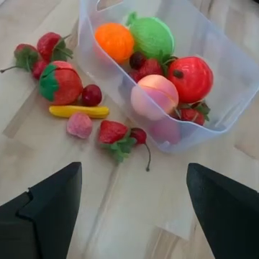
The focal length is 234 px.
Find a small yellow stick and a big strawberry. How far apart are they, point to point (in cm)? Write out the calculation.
Small yellow stick: at (79, 111), depth ≈ 24.5 cm
Big strawberry: at (59, 82), depth ≈ 23.0 cm
Offset across the image ≈ 3.3 cm
Depth offset = 24.5 − 23.0 = 1.5 cm
Straight-line distance = √(offset across the image² + depth offset²) = √(3.3² + 1.5²) = 3.6 cm
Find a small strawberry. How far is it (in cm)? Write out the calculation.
Pixel: (112, 133)
Edge pixels: (101, 125), (130, 152)
Size in pixels = √((130 − 101)² + (152 − 125)²) = 40 px
True size ≈ 4.3 cm
Distance from the camera = focal length × true size / size in pixels = 234 × 4.3 / 40 = 25.2 cm
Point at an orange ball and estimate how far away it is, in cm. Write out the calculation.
Pixel: (115, 41)
Edge pixels: (100, 25), (132, 54)
Size in pixels = √((132 − 100)² + (54 − 25)²) = 43 px
True size ≈ 5.2 cm
Distance from the camera = focal length × true size / size in pixels = 234 × 5.2 / 43 = 28.3 cm
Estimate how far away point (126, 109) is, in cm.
27.6
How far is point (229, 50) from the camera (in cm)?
41.7
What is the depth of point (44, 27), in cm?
30.4
